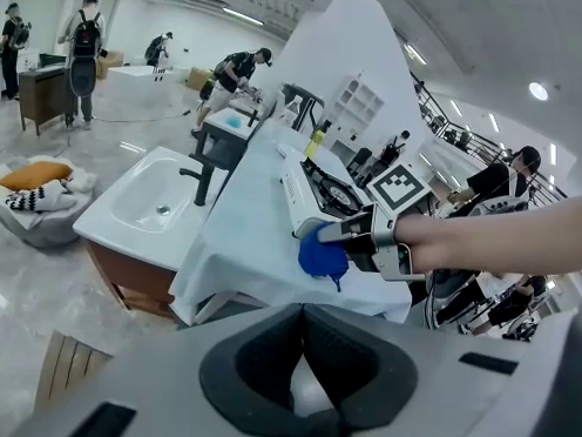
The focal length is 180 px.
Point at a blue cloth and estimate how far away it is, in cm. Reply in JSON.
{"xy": [319, 259], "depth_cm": 31.5}
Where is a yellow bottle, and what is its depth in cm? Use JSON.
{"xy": [319, 135], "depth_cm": 75.9}
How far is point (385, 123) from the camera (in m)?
3.744
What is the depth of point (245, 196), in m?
0.390
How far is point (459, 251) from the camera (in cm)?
17.7
